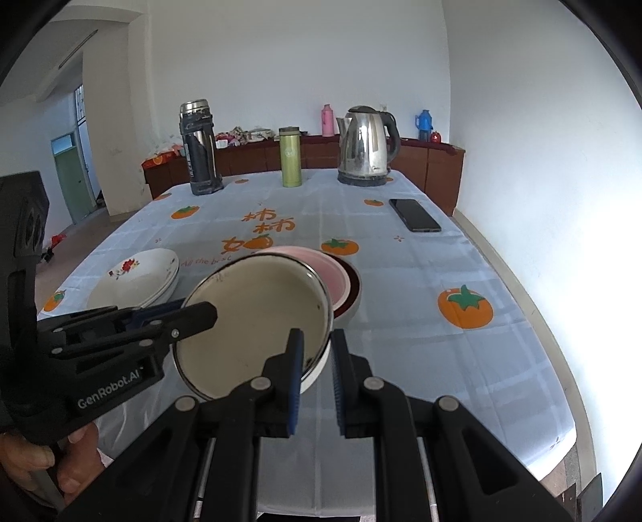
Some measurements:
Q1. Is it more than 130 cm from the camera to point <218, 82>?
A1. Yep.

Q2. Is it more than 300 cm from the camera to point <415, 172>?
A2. Nope.

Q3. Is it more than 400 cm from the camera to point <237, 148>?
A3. Nope.

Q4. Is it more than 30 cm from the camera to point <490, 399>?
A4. Nope.

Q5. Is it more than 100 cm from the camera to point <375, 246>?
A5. Nope.

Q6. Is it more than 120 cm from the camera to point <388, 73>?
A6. Yep.

